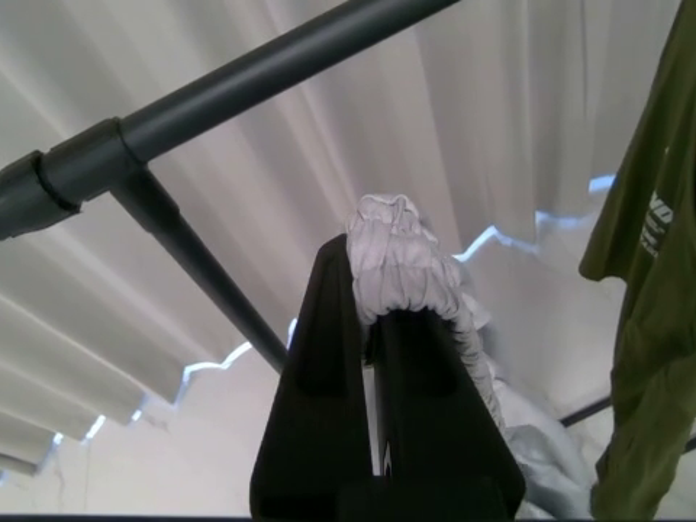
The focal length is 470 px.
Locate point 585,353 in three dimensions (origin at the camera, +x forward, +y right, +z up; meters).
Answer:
(1.221, 0.597, -0.233)

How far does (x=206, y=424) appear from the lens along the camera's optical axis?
1.40 m

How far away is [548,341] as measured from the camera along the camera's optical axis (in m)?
1.27

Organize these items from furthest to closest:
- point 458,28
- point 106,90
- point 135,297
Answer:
point 135,297, point 458,28, point 106,90

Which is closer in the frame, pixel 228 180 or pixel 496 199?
pixel 228 180

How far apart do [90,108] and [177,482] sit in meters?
1.04

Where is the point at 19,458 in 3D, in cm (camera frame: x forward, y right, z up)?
(141.7, -105.4, -63.7)

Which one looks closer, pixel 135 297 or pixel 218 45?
pixel 218 45

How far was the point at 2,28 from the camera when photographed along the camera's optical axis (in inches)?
26.26

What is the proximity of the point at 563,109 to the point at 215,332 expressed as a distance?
44.28 inches

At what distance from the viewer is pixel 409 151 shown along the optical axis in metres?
1.14

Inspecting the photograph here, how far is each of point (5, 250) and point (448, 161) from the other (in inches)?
41.31

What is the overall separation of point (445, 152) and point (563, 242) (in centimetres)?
51.1

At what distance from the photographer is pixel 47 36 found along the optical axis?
0.70 m

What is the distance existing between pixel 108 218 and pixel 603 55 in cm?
116.4

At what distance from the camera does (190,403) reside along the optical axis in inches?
57.60

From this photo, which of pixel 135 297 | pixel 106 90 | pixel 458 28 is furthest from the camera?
pixel 135 297

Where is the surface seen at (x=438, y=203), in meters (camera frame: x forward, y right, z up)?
(1.299, 0.244, 0.155)

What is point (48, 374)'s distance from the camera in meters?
1.22

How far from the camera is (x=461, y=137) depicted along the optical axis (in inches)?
45.99

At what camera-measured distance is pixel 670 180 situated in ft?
1.45

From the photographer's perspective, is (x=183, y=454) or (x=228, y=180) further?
(x=183, y=454)

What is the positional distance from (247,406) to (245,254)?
1.614ft
